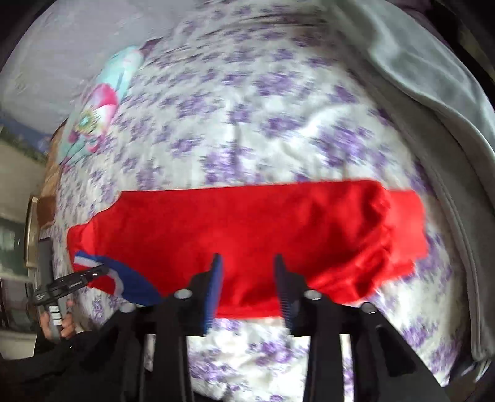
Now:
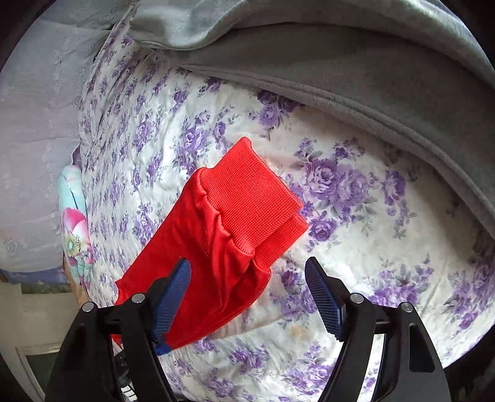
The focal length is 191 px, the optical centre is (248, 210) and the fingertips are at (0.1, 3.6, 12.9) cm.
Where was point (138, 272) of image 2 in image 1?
[179, 204]
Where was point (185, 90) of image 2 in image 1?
[353, 94]
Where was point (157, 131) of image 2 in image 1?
[301, 97]
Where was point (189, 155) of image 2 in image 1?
[338, 150]
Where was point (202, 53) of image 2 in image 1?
[393, 91]
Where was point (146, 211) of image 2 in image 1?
[239, 153]
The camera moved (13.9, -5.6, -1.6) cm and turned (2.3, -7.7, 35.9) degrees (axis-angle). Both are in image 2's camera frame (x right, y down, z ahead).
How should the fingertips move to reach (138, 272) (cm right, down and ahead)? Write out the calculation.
Same point in image 1: (179, 204)
Lens distortion: too large to triangulate
Estimated depth ≈ 26.6 cm
Right of the camera ≈ -18.2 cm
Down from the camera ≈ 10.3 cm
Offset = (right, down, depth) - fingertips = (-18.2, 10.3, 26.6) - (0.1, 3.6, 12.9) = (-18.3, 6.7, 13.7) cm
If I closed now, would that point be between the fingertips? no
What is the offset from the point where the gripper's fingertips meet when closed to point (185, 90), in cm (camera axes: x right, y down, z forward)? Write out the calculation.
Same point in image 1: (353, 94)
Lens distortion: too large to triangulate
Estimated depth ≈ 21.5 cm
Right of the camera ≈ -8.7 cm
Down from the camera ≈ -16.6 cm
Offset = (right, down, depth) - fingertips = (-8.7, -16.6, 21.5) - (0.1, 3.6, 12.9) = (-8.8, -20.2, 8.6) cm
If I closed now, would that point be between the fingertips? no
